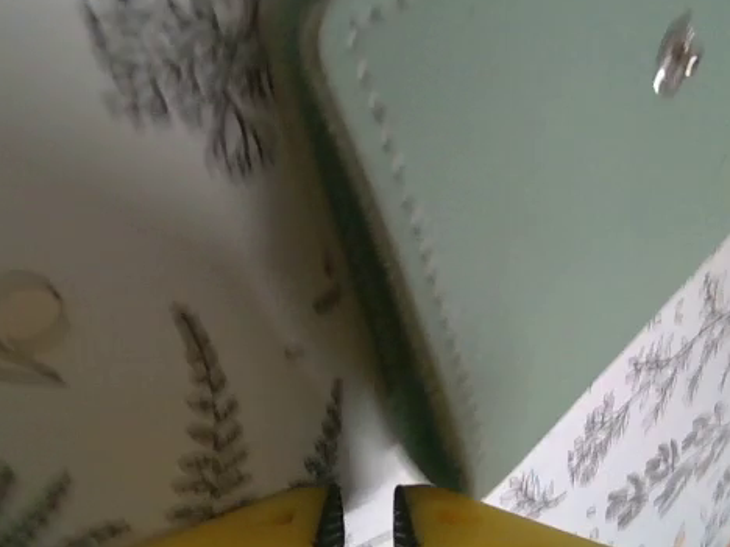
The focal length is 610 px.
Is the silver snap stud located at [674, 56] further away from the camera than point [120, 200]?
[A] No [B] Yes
[B] Yes
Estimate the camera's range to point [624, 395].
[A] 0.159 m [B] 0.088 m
[A] 0.159 m
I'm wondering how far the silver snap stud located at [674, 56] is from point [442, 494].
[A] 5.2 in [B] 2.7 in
[B] 2.7 in
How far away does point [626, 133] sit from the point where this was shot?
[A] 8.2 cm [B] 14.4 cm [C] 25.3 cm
[A] 8.2 cm
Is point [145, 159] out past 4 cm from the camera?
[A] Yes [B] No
[A] Yes
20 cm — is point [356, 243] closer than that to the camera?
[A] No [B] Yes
[B] Yes
